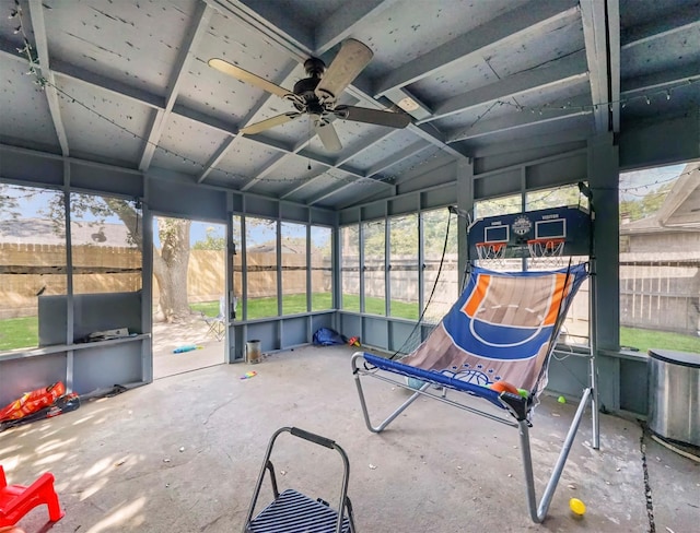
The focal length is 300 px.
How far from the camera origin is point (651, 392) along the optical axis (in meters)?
2.79

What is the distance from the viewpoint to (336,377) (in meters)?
4.25

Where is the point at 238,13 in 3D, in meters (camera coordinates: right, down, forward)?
(-0.71, -1.62, 1.91)

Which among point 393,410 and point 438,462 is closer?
point 438,462

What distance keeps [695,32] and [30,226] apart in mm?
6274

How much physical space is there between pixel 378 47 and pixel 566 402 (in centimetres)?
416

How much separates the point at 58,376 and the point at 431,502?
4278mm

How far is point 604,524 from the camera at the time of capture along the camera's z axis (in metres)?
1.80

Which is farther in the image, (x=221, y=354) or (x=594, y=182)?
(x=221, y=354)

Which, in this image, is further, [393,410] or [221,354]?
[221,354]

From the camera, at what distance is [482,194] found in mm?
4262

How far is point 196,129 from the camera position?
3461mm

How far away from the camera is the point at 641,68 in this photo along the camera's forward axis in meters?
2.52

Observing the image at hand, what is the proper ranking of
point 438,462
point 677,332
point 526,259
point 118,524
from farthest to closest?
point 526,259, point 677,332, point 438,462, point 118,524

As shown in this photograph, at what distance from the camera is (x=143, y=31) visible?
2.19 m

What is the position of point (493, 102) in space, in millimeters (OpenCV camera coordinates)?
(1441, -1649, 3000)

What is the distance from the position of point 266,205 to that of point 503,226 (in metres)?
4.00

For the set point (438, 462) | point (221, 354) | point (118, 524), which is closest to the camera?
point (118, 524)

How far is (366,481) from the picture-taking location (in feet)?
7.18

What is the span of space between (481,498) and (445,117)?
12.0 ft

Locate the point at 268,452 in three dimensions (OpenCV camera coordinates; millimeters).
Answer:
(-411, 940, 1510)

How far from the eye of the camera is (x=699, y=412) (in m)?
2.50

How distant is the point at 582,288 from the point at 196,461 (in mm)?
4238
